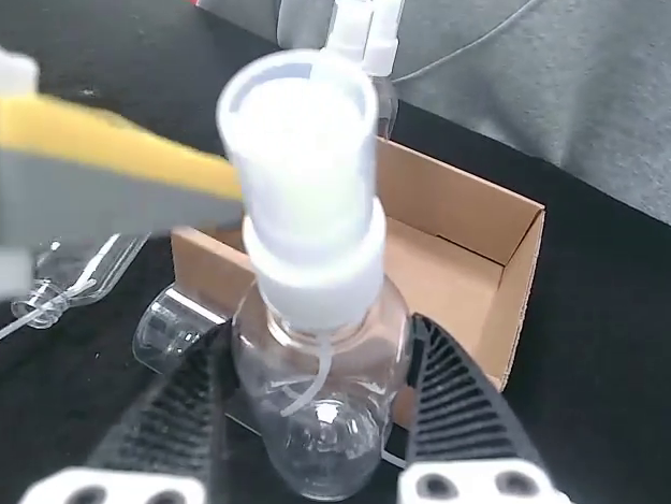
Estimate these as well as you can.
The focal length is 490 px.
Tell me how far into the scene the surface at (492, 366) sits, measured from the camera. Answer: 22.3 cm
Tell me how far into the scene the surface at (548, 282) sits, measured from the camera. Answer: 32.2 cm
Tell me how far into the scene the surface at (101, 103) sits, measured from the camera. Answer: 37.9 cm
